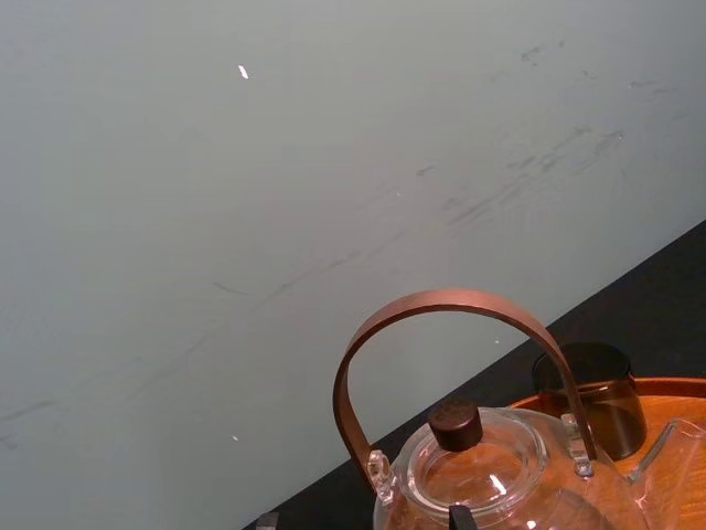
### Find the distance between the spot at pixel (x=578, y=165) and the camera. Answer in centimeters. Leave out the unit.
49

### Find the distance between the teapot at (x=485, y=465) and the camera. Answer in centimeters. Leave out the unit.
21

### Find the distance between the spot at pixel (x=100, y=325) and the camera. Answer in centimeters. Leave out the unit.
39

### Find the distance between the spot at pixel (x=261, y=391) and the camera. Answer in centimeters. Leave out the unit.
44

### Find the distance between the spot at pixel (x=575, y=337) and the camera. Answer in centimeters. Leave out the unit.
48

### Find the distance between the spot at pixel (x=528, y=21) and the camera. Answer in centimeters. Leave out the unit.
43

